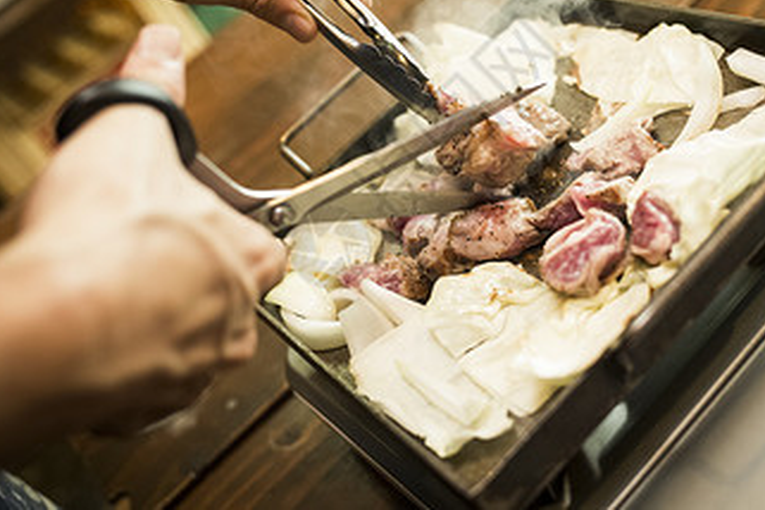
Q1. Estimate the distance between the camera and the grilled meat piece at [470, 237].
[1] 39.3 inches
[2] 22.3 inches
A1. 2

